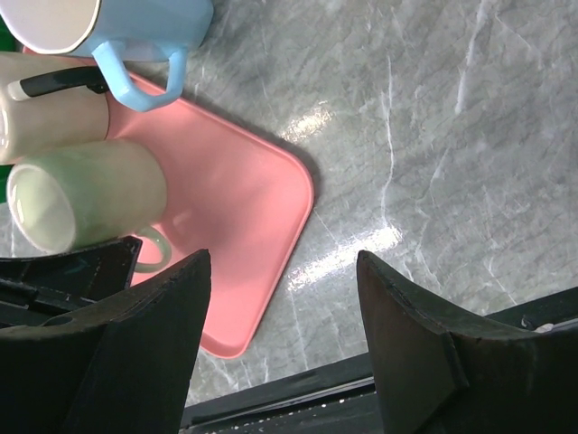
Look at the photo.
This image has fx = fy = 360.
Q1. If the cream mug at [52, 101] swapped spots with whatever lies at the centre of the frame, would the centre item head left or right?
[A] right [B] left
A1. [B]

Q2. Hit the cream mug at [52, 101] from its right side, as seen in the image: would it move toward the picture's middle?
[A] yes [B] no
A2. [B]

